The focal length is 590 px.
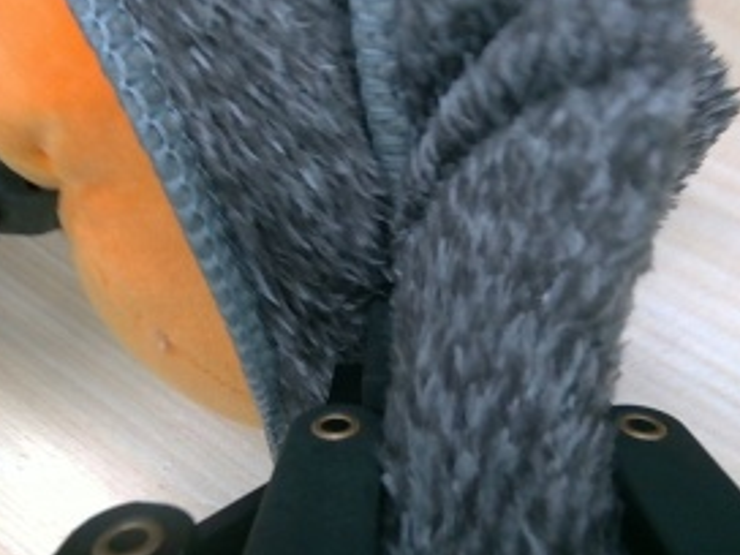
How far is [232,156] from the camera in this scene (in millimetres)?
94

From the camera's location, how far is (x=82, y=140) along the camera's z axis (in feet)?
0.39

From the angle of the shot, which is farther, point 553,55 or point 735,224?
point 735,224

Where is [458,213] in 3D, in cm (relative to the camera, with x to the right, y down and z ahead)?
(1.1, -0.8, 7.4)

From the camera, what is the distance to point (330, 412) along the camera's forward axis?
0.08 meters

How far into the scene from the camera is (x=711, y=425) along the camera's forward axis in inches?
6.63

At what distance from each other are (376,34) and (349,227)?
0.098 ft

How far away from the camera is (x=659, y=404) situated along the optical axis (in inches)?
6.76

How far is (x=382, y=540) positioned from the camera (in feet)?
0.20

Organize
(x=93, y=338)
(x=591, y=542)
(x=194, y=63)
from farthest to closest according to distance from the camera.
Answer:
(x=93, y=338), (x=194, y=63), (x=591, y=542)

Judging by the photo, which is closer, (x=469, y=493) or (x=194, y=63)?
(x=469, y=493)

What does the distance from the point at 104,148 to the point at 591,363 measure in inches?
3.92

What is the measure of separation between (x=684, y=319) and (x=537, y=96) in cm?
13.9

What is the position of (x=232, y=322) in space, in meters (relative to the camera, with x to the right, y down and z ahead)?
(-0.023, 0.008, 0.100)

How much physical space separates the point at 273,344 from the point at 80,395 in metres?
0.10

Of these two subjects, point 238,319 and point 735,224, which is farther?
point 735,224

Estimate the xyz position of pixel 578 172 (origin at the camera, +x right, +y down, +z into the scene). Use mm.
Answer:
(24, -12, 67)

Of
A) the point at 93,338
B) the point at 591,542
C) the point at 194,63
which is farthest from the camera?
the point at 93,338

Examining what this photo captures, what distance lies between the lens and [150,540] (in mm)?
62

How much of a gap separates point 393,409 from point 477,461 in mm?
13

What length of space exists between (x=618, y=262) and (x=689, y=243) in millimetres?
145

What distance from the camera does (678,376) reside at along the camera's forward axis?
174 mm

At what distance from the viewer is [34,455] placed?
0.583 feet
